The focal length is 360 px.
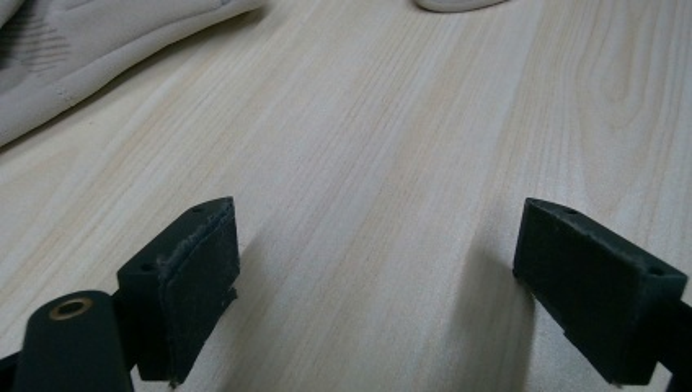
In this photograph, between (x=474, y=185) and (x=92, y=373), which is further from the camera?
(x=474, y=185)

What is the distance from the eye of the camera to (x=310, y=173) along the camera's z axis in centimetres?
11.9

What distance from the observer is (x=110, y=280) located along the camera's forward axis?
10.2cm

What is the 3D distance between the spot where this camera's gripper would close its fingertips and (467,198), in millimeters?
31

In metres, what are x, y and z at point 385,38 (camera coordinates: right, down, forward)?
(0.017, -0.067, 0.150)

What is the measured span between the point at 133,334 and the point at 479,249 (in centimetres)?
9.0

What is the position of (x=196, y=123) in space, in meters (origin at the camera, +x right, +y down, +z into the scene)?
(-0.054, -0.027, 0.128)

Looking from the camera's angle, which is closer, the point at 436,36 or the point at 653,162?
the point at 653,162

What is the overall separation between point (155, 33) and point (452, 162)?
119mm

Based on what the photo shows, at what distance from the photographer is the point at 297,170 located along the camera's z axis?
0.119m

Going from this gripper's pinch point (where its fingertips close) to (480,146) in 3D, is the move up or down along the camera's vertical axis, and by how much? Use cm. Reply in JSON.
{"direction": "up", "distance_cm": 2.5}

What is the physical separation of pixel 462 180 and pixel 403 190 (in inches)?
0.80

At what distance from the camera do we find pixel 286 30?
0.502ft

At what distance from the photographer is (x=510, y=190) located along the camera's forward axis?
4.57 inches

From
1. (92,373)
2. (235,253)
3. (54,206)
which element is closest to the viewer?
(92,373)

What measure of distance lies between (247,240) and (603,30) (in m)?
0.172

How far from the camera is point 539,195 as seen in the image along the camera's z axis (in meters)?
0.115

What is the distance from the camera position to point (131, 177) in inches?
4.64

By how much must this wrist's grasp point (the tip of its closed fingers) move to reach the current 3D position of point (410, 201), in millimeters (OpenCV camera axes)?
(11, -6, 1)

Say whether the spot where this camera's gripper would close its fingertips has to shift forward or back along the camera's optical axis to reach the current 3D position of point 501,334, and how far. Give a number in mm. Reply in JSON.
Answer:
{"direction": "back", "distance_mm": 18}

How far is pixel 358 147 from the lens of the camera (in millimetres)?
124

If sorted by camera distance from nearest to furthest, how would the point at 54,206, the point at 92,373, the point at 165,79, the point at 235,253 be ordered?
the point at 92,373 < the point at 235,253 < the point at 54,206 < the point at 165,79

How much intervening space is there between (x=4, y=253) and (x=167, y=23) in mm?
93

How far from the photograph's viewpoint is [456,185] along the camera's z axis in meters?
0.117

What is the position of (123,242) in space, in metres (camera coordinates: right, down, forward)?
(-0.068, 0.014, 0.107)

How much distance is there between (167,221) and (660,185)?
0.161m

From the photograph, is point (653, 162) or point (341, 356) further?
point (653, 162)
